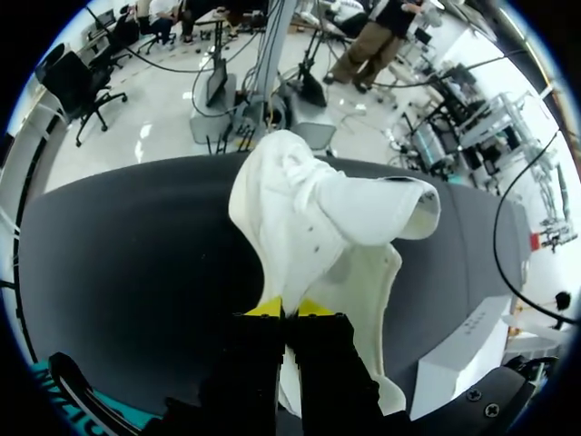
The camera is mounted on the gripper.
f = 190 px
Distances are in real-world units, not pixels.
**How far is pixel (160, 144) located from pixel (192, 259)?**
about 49.7 inches

**how much further back is pixel (160, 144) compared to pixel (192, 259)**
about 31.8 inches

**How far away does pixel (449, 201) sit from the point where this was shot?**
about 14.1 inches

